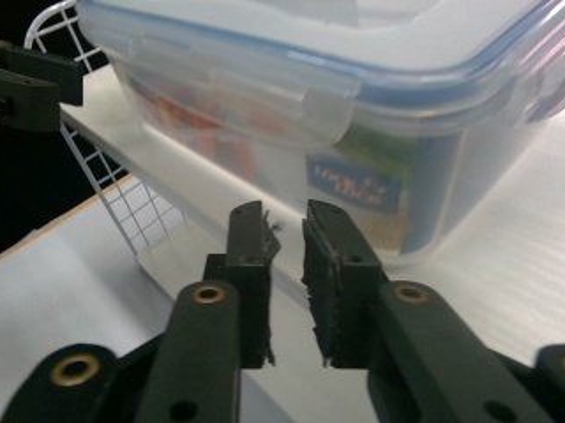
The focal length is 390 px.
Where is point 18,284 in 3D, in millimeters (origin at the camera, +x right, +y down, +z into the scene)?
(-299, 83, 410)

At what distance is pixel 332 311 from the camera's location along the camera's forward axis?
0.080m

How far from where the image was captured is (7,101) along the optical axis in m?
0.165

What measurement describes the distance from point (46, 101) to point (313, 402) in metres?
0.256

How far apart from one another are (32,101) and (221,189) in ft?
0.316

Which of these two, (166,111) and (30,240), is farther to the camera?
(30,240)

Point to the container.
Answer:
(355, 113)

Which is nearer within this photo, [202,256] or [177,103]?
[177,103]

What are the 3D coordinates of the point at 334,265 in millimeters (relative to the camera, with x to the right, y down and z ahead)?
(10, 11, 79)

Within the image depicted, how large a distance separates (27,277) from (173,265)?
18.6cm

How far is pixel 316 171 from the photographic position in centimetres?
11.2

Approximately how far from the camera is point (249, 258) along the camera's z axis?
0.080m

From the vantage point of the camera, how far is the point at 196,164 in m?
0.182

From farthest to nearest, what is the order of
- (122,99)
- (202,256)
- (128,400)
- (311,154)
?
(202,256), (122,99), (311,154), (128,400)

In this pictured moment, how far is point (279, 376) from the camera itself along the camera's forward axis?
0.295m

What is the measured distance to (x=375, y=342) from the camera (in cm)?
7.7

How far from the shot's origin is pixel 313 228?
0.096m

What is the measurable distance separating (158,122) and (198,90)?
2.50 inches
